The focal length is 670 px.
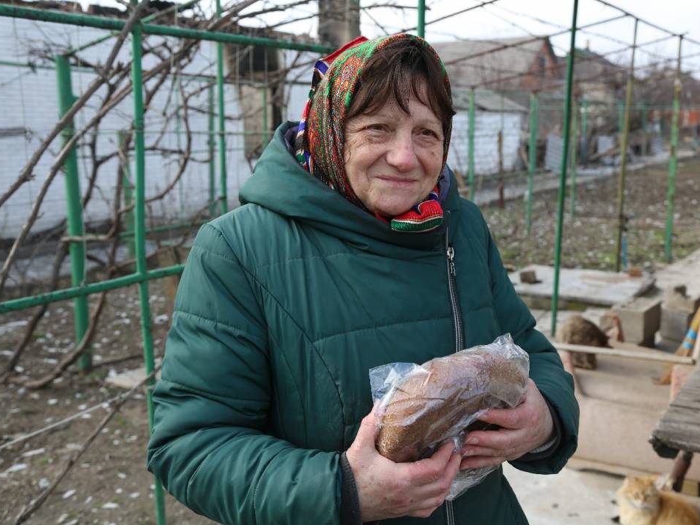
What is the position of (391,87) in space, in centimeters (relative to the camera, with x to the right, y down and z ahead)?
(9, -37, 140)

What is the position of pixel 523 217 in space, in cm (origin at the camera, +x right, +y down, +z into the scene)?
(374, -96, 1427)

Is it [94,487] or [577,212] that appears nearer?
[94,487]

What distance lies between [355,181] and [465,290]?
0.36 m

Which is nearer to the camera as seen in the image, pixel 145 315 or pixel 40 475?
pixel 145 315

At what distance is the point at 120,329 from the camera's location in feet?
23.0

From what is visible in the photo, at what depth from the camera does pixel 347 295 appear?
1.40m

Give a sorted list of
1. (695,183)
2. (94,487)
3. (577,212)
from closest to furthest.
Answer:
(94,487) < (577,212) < (695,183)

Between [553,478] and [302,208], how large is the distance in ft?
10.0

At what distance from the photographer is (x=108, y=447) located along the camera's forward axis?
4.55m

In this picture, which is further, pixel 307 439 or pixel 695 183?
pixel 695 183

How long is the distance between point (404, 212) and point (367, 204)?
3.3 inches

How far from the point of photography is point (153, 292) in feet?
28.2

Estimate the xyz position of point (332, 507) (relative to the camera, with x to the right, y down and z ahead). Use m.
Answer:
(-0.03, 0.42, 1.15)

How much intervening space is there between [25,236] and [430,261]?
213 centimetres

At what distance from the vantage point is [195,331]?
4.28 feet

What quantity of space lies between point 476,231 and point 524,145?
19201 millimetres

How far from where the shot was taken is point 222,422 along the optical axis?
4.15 ft

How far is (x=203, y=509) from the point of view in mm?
1275

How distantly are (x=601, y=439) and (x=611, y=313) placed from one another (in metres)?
1.78

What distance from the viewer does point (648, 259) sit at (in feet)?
33.5

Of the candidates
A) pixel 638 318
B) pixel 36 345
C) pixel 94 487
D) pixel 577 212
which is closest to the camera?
pixel 94 487

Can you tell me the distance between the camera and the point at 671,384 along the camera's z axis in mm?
3791
